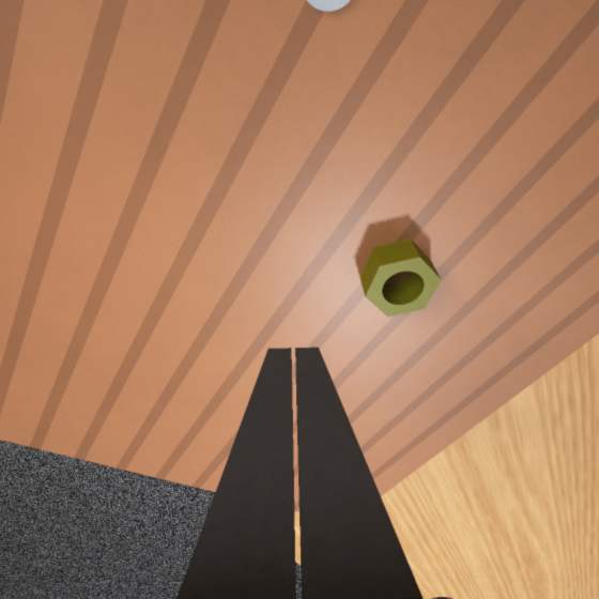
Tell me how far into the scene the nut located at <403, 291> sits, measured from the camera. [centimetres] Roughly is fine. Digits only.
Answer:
22
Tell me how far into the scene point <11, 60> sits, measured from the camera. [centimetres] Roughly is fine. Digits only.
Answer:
16
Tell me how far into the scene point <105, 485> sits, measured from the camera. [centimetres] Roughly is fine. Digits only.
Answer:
170
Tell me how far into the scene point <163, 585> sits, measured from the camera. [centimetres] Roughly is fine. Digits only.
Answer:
235
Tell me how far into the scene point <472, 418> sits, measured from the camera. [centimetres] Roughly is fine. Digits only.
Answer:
31
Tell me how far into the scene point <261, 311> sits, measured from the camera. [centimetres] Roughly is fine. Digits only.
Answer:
24
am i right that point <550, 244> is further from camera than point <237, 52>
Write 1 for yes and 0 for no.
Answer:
1
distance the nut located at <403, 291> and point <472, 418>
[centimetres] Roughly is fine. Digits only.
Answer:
14
